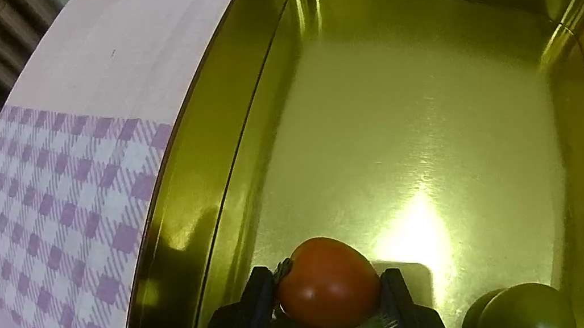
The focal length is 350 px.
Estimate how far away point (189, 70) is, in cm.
17.4
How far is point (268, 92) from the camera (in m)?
0.158
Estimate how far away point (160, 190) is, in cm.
9.8
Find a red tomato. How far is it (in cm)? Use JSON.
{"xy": [330, 286], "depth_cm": 10.1}
